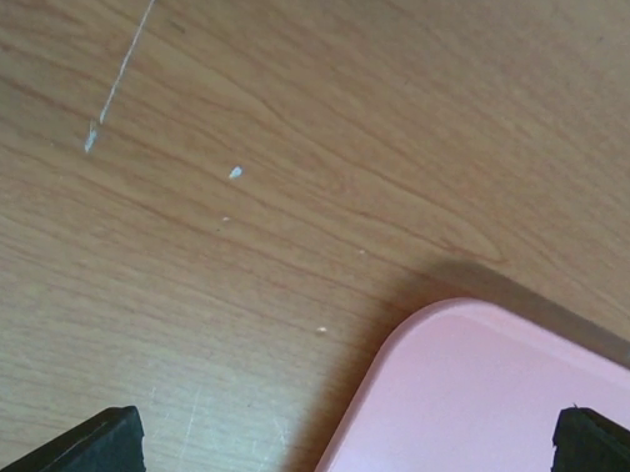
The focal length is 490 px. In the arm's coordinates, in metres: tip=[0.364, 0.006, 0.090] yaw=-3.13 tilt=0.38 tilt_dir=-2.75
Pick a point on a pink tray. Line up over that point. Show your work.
Pink tray: pixel (434, 466)
Going straight down, the gripper lands at: (268, 302)
Offset right in the image ≈ 0.067 m
Offset up in the image ≈ -0.084 m
Image right, in the arm's axes = (cos(yaw), sin(yaw)) = (cos(-3.13), sin(-3.13)) = (-1.000, -0.012)
Image up, in the arm's axes = (-sin(yaw), cos(yaw)) = (0.012, -1.000)
Move = offset right · image right + offset up · image up = 0.067 · (-1.000, -0.012) + (-0.084) · (0.012, -1.000) = (-0.068, 0.083) m
Target = tip + move = (0.364, 0.006) + (-0.068, 0.083) = (0.296, 0.089) m
Distance to move = √((-0.068)² + 0.083²) = 0.107 m
Already lined up (within 0.02 m)? 0.107 ≥ 0.02, so no
